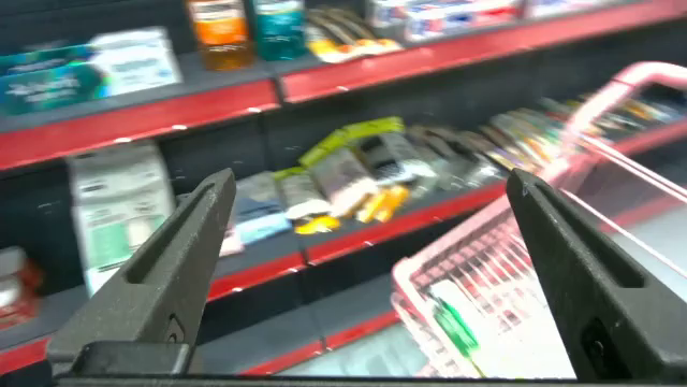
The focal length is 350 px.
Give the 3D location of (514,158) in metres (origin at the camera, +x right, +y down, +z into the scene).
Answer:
(0.502, -0.101, 0.980)

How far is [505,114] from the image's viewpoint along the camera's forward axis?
1.11m

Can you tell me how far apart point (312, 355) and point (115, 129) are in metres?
0.86

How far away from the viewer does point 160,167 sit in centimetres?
81.3

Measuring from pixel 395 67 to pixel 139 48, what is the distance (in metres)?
0.38

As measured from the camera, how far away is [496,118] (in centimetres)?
111.2

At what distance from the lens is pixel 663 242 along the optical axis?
1.43m

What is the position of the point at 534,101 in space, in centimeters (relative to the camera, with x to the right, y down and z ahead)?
(67.0, -31.3, 117.6)

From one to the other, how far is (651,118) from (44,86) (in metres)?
1.49

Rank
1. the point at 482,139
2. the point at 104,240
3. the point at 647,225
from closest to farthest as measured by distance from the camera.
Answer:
the point at 104,240 < the point at 482,139 < the point at 647,225

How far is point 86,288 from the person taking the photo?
0.77m

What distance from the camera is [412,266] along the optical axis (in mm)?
522

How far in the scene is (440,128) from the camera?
1063 millimetres

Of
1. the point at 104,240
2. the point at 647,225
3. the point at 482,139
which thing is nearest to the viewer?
the point at 104,240

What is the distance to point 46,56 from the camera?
0.50 meters

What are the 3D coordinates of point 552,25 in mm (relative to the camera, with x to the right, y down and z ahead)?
(411, -320, 659)

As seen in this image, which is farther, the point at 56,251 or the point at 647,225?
the point at 647,225

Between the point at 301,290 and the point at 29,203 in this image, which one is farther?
the point at 301,290

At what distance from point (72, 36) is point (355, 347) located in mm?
1084

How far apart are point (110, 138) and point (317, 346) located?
84.0 cm

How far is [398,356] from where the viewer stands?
1.13m

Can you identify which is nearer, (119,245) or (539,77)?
(119,245)

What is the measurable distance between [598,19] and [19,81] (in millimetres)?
971
